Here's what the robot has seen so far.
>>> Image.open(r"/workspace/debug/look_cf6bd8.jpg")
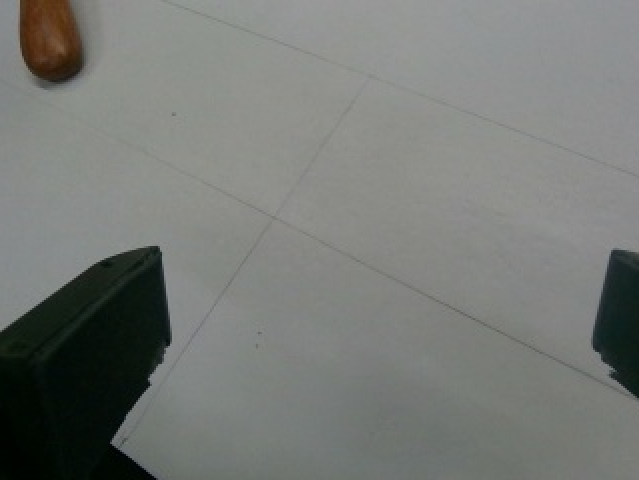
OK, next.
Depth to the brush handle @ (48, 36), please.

It's 23.7 cm away.

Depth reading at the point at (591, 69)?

About 21.2 cm.

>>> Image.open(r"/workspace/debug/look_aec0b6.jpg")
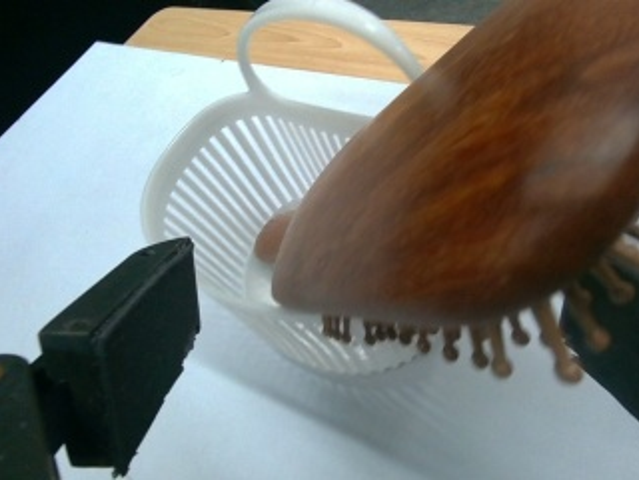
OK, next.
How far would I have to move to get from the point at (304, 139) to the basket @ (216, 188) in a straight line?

Estimated: 5.2 cm.

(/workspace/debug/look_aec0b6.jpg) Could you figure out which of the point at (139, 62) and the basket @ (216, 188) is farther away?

The point at (139, 62) is more distant.

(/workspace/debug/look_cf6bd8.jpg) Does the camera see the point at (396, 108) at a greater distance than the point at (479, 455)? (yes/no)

Yes.

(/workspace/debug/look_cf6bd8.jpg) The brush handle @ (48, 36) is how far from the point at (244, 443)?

Just about 23.1 cm.

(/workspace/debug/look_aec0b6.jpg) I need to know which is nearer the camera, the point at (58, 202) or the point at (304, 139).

The nearer one is the point at (304, 139).

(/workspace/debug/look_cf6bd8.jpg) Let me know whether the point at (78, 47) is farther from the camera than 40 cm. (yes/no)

No.

